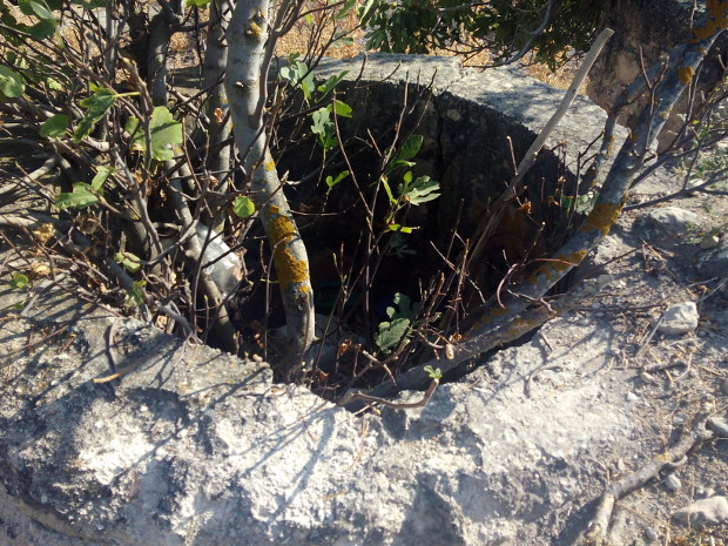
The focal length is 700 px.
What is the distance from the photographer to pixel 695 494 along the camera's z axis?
5.07 feet

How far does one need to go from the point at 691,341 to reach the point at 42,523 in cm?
159

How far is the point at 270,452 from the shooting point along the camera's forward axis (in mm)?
1488

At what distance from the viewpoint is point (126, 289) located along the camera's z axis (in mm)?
1810

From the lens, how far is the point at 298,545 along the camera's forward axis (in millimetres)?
1426

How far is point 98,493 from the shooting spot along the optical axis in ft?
4.68

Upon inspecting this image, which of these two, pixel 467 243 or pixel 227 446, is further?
pixel 467 243

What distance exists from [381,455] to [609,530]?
1.71ft

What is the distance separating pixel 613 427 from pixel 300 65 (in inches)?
51.1

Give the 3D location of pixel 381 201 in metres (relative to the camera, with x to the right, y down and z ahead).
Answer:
(0.07, -0.29, 2.85)

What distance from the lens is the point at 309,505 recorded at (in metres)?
1.44

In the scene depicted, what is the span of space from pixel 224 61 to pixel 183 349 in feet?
3.06

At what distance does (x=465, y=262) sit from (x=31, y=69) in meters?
1.22

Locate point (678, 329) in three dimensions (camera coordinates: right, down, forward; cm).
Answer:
(82, 15, 182)

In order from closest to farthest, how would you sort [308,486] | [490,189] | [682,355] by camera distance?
[308,486] < [682,355] < [490,189]

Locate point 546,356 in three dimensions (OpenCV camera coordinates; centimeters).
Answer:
(46, 21, 176)

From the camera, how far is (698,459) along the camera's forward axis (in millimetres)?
1596

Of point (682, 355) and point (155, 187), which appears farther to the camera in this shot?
point (155, 187)

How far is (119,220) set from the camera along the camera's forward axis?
221 centimetres

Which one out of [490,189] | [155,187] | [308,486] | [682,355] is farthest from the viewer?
[490,189]

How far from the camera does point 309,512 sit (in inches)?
56.3

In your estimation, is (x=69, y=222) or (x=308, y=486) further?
(x=69, y=222)

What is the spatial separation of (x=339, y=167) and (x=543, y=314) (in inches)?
53.9
